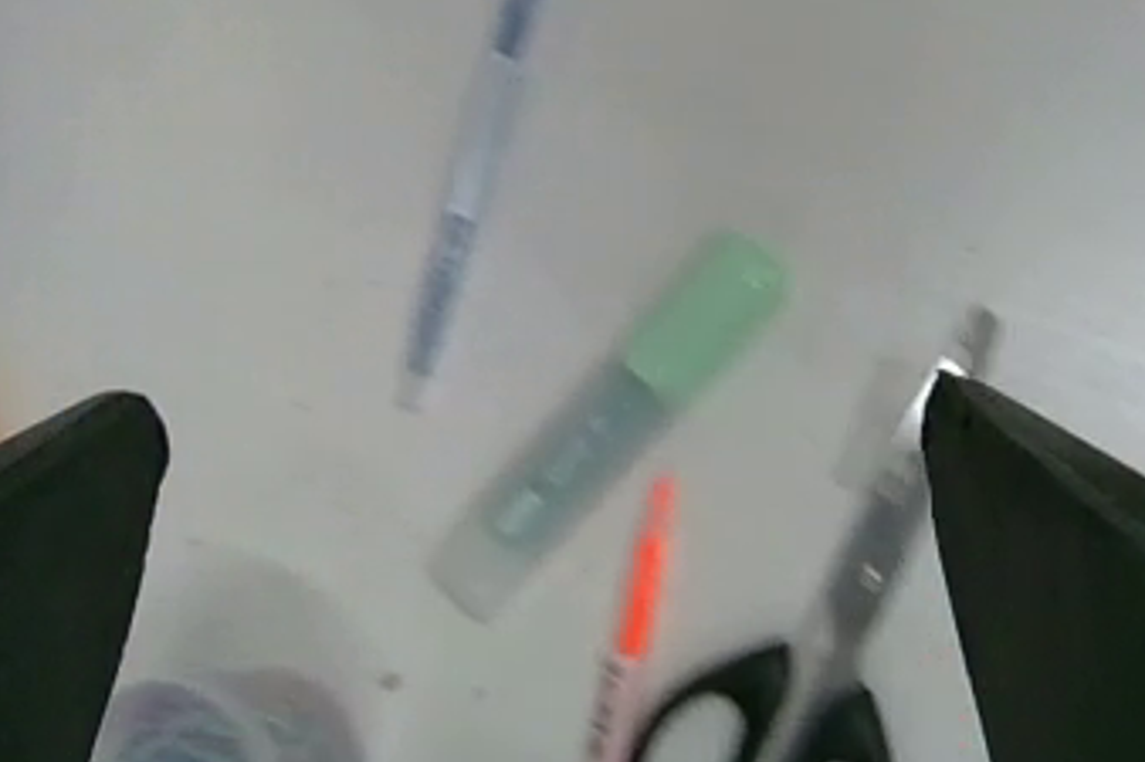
[INFO] farther object (the thin orange pen @ column 614, row 716 | the blue pen @ column 492, row 99): the blue pen
[INFO] the green highlighter @ column 709, row 316 z distance from camera: 339mm
[INFO] the green highlighter @ column 709, row 316 longest visible dimension: 121mm
